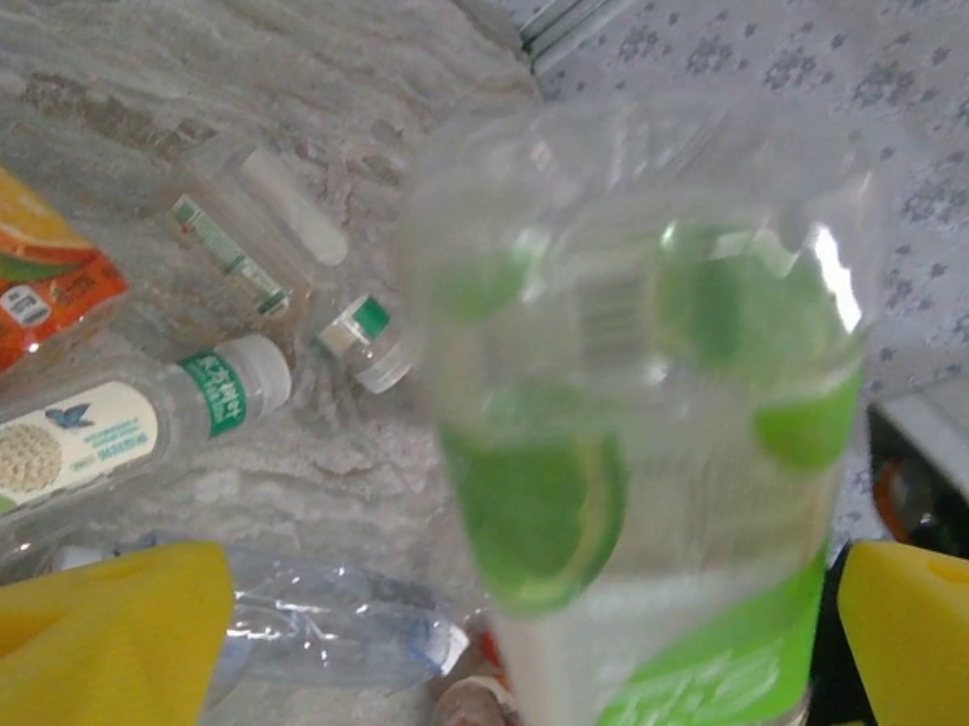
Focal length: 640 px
Does the white cap at x=253, y=354 lie more than 5 inches away from the gripper's fingertips in a direct line?
yep

In this gripper-camera shot, is the green label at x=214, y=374 positioned more than 12 inches from the fingertips, measured point to point?
nope

